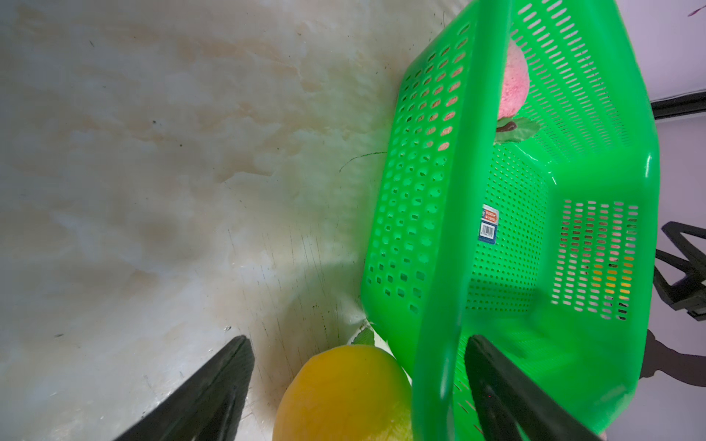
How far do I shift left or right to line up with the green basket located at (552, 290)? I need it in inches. right by 10.5
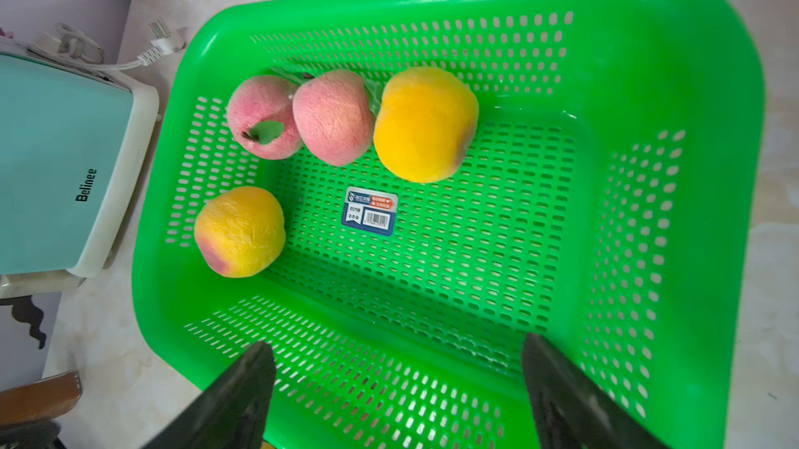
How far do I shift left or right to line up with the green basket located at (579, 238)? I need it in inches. right by 4.9
